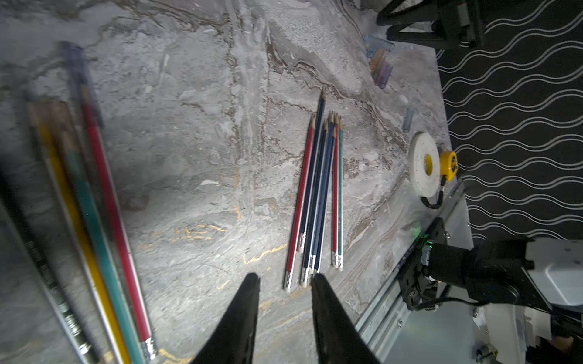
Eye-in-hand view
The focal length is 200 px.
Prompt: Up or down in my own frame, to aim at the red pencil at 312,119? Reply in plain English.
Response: To point right at the red pencil at 312,119, the image-frame shift for the gripper is up.

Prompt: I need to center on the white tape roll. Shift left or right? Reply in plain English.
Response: From the hand's current position, the white tape roll is to the right.

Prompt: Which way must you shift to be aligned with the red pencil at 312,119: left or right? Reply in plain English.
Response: In the photo, the red pencil at 312,119 is found to the right of the gripper.

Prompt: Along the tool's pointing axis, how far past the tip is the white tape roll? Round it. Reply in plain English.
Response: Along the tool axis, the white tape roll sits beyond the tool tip by 31 centimetres.

